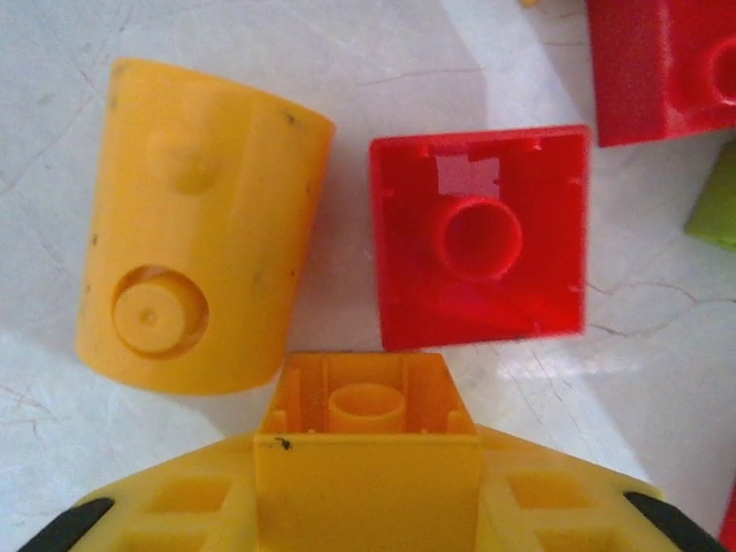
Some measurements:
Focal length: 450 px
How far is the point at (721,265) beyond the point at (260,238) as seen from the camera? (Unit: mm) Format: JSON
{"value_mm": 30}
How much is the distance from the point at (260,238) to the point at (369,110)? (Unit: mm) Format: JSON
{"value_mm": 37}
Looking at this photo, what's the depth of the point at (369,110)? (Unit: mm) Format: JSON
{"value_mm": 85}
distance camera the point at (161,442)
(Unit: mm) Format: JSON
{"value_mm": 97}
